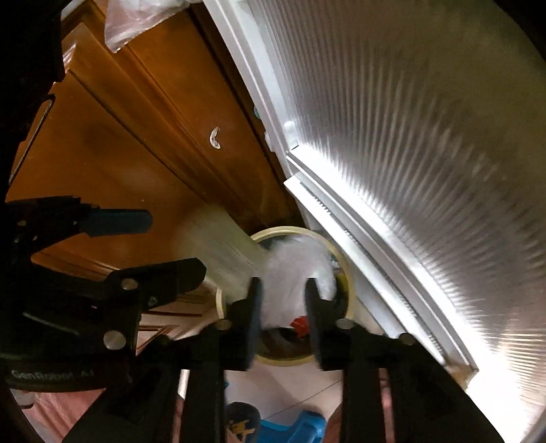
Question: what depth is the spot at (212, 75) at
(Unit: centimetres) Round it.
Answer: About 17 centimetres

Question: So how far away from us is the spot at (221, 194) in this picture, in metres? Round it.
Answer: About 0.31 metres

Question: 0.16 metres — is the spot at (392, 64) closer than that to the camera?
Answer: Yes

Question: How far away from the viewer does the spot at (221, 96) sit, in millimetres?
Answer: About 195 millimetres

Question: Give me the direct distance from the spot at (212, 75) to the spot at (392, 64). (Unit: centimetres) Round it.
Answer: About 17 centimetres

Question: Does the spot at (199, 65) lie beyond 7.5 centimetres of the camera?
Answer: Yes

